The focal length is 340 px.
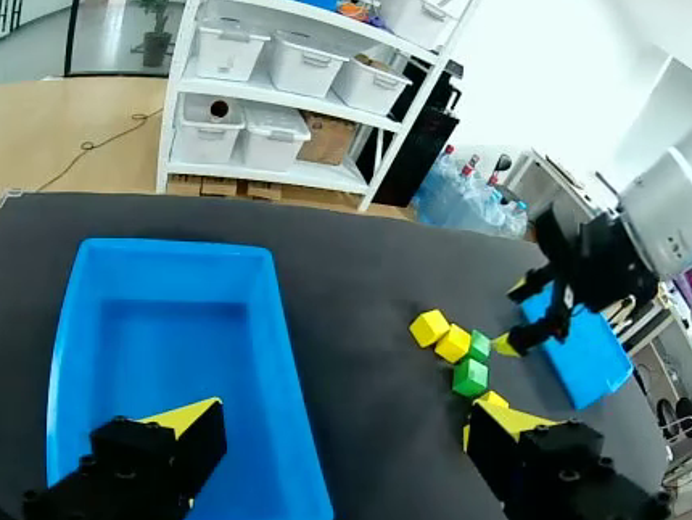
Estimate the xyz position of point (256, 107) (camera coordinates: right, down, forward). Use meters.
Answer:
(-0.424, -0.737, 1.471)

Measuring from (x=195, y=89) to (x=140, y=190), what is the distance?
531 millimetres

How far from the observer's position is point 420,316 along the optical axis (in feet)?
1.25

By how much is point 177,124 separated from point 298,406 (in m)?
1.49

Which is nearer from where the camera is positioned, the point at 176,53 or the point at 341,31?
the point at 176,53

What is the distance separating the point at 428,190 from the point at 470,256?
1.50 meters

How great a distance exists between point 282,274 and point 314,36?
162.7 cm

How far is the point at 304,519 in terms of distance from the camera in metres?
0.16

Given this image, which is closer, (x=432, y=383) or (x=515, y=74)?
(x=432, y=383)

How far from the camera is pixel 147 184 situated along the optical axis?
1368 millimetres

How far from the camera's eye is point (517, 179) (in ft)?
9.03

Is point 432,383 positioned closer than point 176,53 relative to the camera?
Yes

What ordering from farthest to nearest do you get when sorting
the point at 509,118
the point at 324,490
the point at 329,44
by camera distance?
the point at 509,118 → the point at 329,44 → the point at 324,490

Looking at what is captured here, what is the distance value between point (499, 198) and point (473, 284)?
154.9cm

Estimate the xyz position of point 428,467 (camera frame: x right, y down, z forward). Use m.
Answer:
(0.080, 0.197, 0.274)

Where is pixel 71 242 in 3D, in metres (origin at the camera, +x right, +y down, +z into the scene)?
(-0.299, -0.025, 0.281)

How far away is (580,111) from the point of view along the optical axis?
2402mm

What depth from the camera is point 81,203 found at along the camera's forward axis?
1.046 feet

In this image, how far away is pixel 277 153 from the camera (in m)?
1.50

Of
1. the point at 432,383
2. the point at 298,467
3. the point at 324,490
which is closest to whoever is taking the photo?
the point at 324,490

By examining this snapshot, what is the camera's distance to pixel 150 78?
7.112 feet

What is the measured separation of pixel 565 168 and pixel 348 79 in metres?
2.31

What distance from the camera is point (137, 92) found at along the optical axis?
76.32 inches
